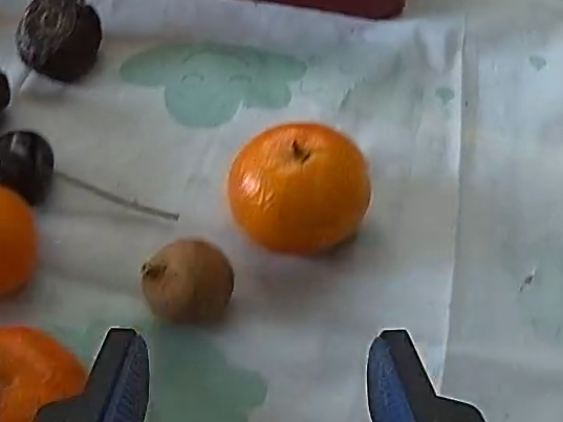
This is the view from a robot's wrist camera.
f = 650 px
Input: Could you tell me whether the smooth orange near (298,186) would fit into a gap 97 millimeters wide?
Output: yes
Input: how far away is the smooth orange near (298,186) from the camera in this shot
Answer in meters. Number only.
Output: 0.179
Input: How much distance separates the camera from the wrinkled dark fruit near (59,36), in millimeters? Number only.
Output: 235
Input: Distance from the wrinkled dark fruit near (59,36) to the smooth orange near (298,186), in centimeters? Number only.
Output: 11.8
